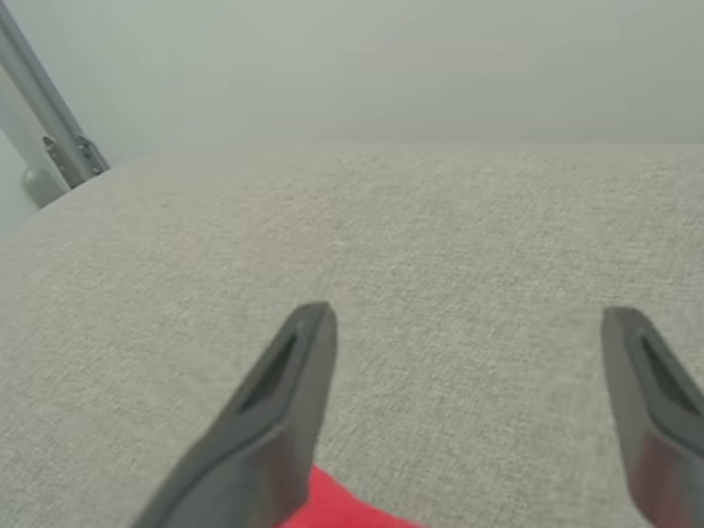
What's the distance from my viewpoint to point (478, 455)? roughly 219 millimetres
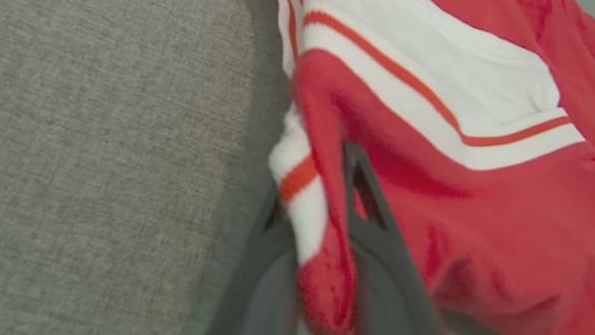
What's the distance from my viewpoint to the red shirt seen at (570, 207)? roughly 192 millimetres
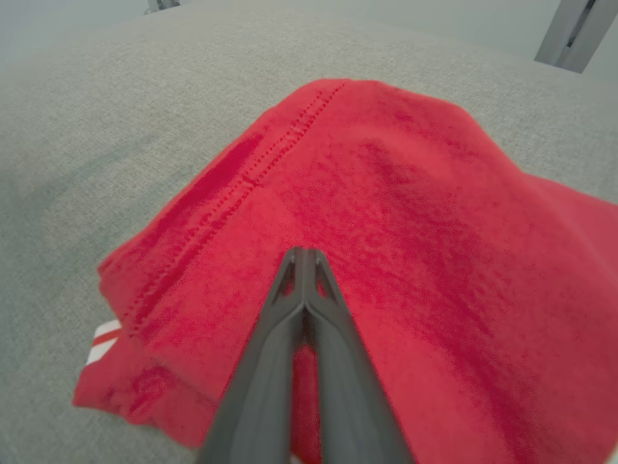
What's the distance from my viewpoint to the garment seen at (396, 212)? roughly 110 millimetres
